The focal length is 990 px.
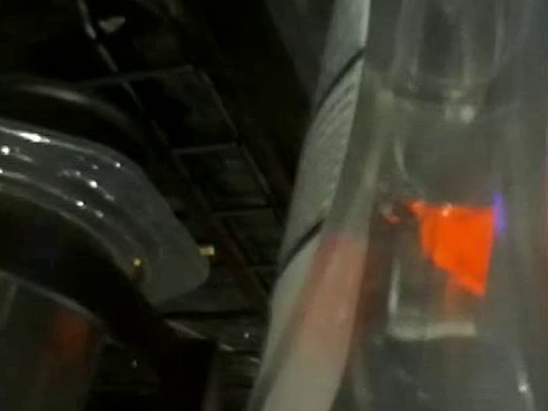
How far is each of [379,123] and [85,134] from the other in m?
0.088

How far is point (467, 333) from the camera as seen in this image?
15.1 cm

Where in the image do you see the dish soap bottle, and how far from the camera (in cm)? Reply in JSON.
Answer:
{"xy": [449, 174], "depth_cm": 16.5}

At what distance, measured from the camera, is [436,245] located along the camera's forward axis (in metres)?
0.158

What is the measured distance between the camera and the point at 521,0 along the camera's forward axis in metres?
0.181

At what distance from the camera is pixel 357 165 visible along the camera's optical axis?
0.168 metres

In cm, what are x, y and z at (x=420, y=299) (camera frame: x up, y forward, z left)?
(-1.5, 15.4, -2.3)

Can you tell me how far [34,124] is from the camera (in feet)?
0.735

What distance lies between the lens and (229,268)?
0.286 m

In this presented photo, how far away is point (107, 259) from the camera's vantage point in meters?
0.153

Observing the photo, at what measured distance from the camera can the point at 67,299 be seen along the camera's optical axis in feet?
0.470

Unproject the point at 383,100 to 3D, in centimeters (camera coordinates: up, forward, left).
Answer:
(1.8, 17.3, -1.9)
